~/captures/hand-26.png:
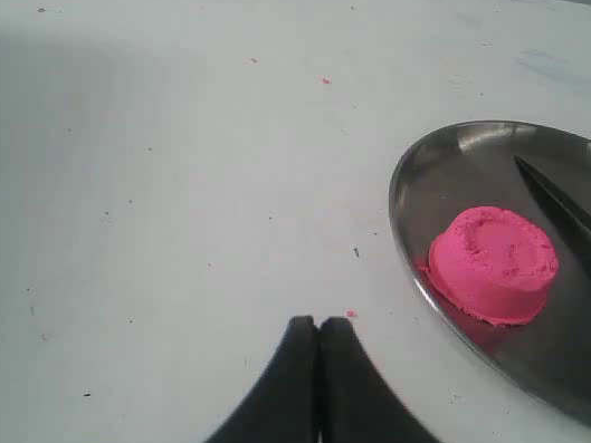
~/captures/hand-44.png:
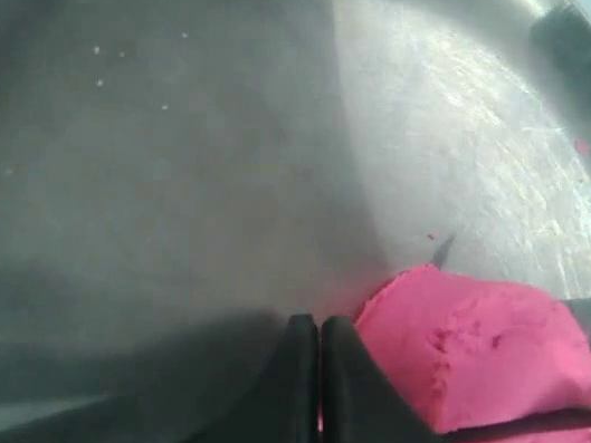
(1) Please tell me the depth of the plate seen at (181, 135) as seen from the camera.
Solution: ~12.6 centimeters
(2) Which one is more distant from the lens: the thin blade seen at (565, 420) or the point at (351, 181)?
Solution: the point at (351, 181)
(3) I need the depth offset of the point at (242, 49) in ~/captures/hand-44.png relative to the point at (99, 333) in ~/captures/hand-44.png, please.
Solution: ~2.3 centimeters
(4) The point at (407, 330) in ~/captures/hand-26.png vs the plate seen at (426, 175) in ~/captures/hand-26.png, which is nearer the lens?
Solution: the point at (407, 330) in ~/captures/hand-26.png
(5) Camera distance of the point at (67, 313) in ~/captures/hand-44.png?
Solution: ~11.0 centimeters
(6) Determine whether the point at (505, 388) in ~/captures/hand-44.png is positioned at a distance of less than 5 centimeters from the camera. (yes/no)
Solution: no
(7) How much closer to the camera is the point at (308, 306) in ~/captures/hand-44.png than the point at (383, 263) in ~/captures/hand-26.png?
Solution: 18.8 centimeters
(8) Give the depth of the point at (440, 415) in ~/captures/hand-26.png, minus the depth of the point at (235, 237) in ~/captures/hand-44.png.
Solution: 13.2 centimeters
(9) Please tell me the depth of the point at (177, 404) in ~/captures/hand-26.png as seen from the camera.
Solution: ~24.2 centimeters
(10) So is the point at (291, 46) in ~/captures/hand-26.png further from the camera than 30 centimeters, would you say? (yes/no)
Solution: yes
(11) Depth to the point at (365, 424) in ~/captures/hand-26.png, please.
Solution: ~7.6 centimeters
